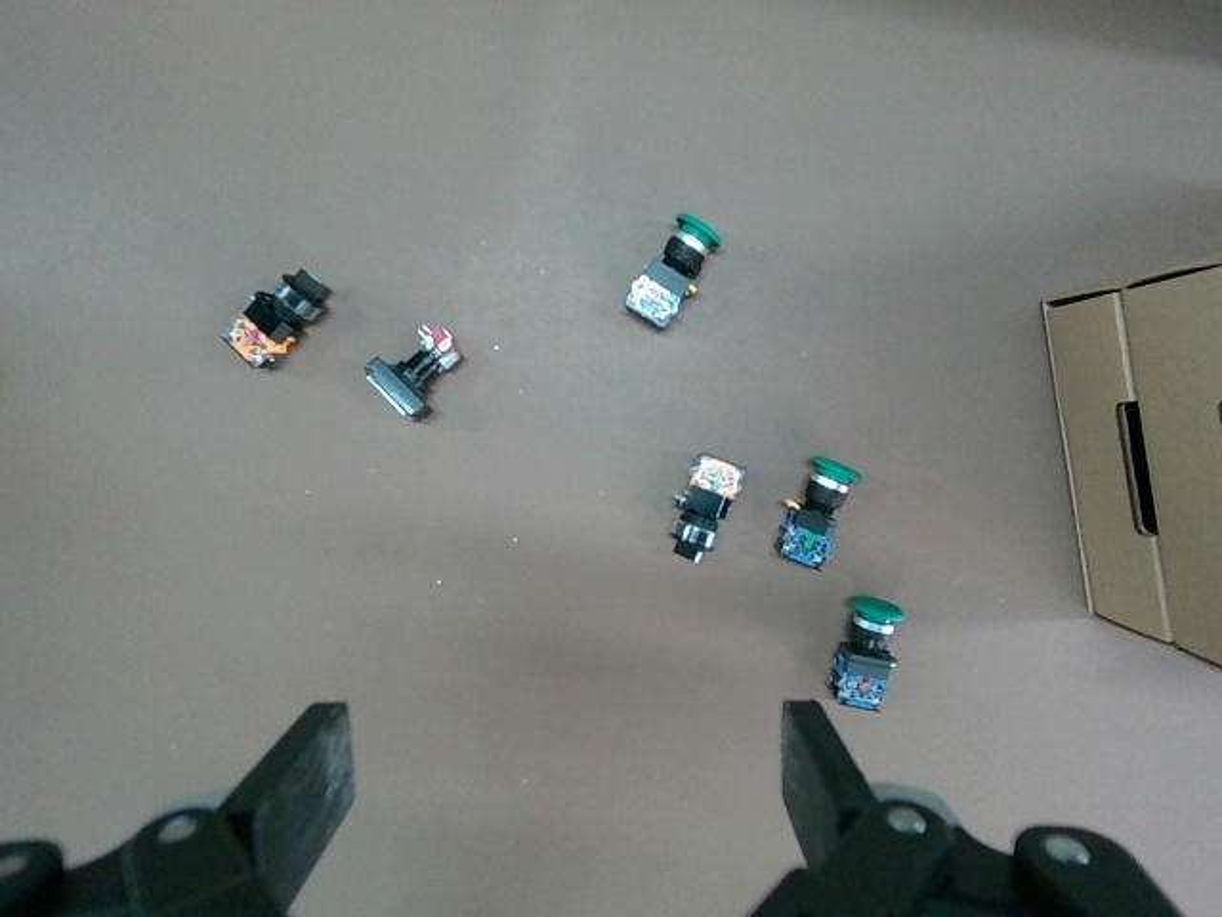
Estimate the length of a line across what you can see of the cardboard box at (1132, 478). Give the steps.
Physical size: about 23.4 cm
Opposite edges: (1132, 283), (1132, 629)
Apparent size = 629 - 283 = 346 px
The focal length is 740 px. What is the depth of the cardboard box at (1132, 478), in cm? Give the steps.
Depth = focal length * physical size / apparent size = 740 * 23.4 / 346 = 50.0 cm
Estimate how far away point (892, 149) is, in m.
0.53
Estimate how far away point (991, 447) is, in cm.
54.5
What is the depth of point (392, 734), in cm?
57.1
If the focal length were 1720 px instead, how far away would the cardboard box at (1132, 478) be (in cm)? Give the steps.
Depth = focal length * physical size / apparent size = 1720 * 23.4 / 346 = 116.3 cm
